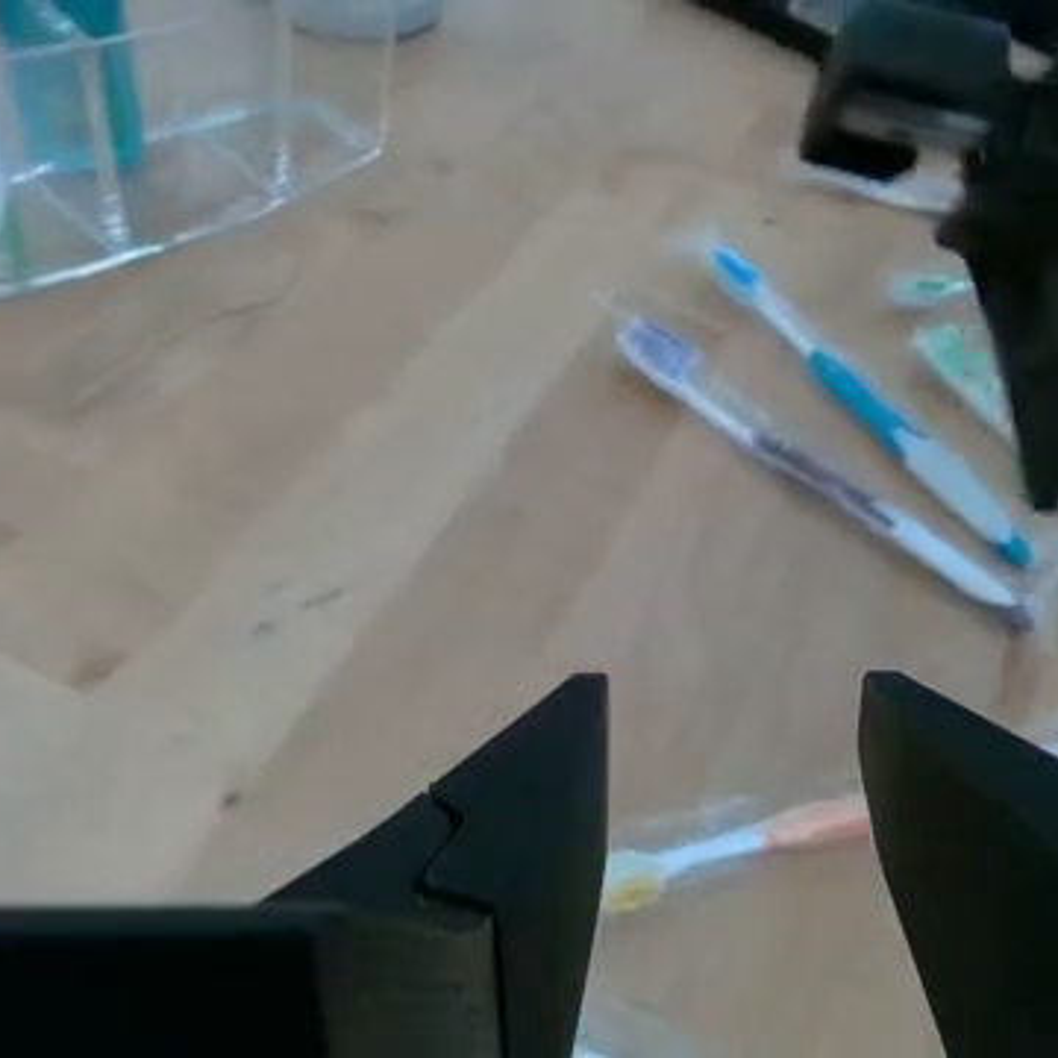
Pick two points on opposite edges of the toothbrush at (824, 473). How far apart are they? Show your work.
Real size ~ 18.9 cm
Endpoints: (620, 326), (1030, 623)
Size in the image = sqrt((1030 - 620)**2 + (623 - 326)**2) = 506 px
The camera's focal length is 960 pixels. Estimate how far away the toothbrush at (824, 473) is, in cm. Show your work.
Depth = focal length * real size / size in the image = 960 * 18.9 / 506 = 35.9 cm
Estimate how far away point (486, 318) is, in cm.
36.0
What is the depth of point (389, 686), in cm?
26.0
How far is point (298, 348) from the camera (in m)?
0.33
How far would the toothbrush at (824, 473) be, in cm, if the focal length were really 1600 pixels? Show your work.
Depth = focal length * real size / size in the image = 1600 * 18.9 / 506 = 59.8 cm
